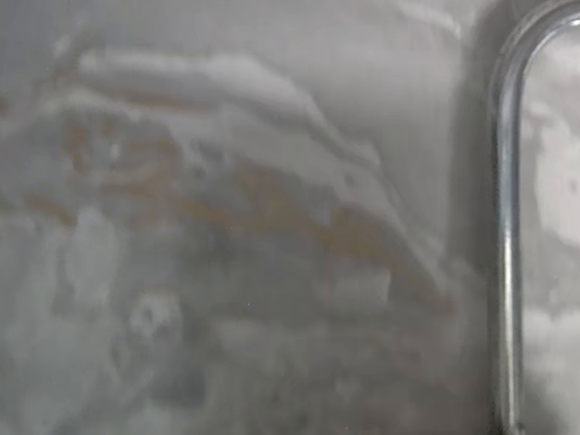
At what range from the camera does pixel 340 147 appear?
104 mm

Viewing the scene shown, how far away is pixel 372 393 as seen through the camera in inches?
3.91

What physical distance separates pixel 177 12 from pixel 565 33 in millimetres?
76

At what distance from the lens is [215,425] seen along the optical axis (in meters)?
0.103

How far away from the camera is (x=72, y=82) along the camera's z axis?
11.2 centimetres

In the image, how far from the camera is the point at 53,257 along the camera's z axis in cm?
11.0

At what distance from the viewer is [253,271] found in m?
0.104

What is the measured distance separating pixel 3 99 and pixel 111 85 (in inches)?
0.75

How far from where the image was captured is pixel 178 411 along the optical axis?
105mm

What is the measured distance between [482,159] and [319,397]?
0.176 ft

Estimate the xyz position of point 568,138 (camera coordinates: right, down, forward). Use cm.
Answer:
(5.6, -1.5, 9.7)

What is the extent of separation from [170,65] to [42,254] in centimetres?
4.0

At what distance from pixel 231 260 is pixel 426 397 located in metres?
0.045

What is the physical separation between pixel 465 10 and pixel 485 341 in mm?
62

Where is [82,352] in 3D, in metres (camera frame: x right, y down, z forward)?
(-0.036, 0.023, 0.108)

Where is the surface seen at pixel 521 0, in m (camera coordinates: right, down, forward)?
(0.047, -0.041, 0.100)

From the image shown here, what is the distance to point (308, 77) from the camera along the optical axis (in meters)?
0.105

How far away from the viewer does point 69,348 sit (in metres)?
0.108
